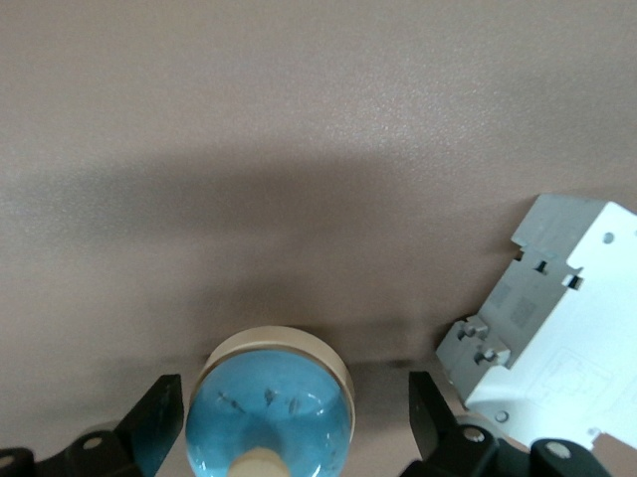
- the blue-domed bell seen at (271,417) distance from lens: 119mm.
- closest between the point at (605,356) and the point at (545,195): The point at (605,356).
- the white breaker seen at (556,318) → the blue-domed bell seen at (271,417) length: 91mm.
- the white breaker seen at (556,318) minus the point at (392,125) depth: -24mm.
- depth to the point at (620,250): 107mm.
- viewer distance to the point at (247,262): 146mm.
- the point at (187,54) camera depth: 132mm.
